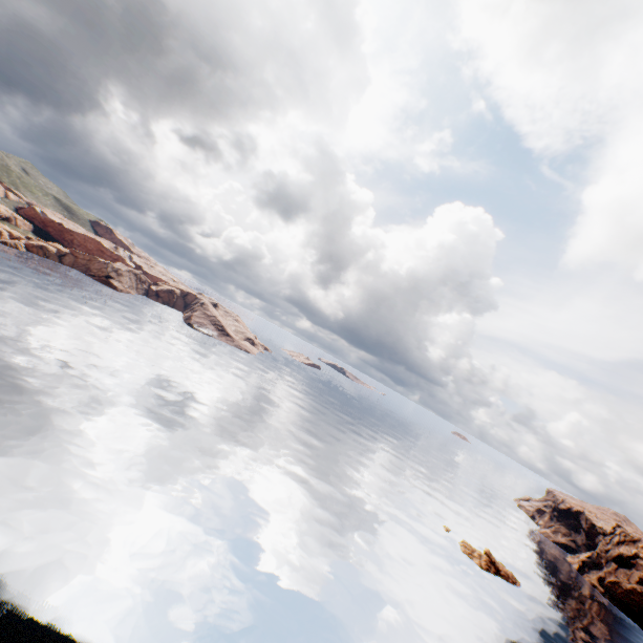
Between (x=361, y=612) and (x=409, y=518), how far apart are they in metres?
30.9

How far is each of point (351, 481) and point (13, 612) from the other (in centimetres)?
5063

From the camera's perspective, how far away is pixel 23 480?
87.8 feet

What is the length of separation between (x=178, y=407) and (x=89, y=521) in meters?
28.5

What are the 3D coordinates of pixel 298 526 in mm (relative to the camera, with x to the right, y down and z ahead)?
(-2677, 24221, 39901)

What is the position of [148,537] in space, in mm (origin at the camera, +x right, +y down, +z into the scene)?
(-14008, 17582, 27655)

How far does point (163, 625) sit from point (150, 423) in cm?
2702

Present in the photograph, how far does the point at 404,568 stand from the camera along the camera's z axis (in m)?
43.0

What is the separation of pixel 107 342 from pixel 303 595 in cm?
5715

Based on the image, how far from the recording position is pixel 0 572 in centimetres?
2012

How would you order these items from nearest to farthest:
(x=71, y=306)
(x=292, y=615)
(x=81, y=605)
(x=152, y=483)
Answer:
1. (x=81, y=605)
2. (x=292, y=615)
3. (x=152, y=483)
4. (x=71, y=306)

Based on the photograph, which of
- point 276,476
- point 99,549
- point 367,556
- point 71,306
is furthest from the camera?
point 71,306

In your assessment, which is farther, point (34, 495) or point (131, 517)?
point (131, 517)

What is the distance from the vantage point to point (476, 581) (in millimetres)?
49624

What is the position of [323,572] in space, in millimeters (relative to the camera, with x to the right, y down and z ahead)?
(255, 25621, 34453)

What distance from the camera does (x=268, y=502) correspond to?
41265mm

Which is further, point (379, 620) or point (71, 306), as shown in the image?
point (71, 306)

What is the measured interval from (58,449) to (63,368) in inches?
767

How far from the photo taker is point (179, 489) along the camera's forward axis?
35.3 metres

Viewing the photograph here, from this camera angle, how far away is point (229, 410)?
64489 millimetres

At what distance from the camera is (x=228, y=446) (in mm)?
50055

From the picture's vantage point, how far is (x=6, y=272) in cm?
7538
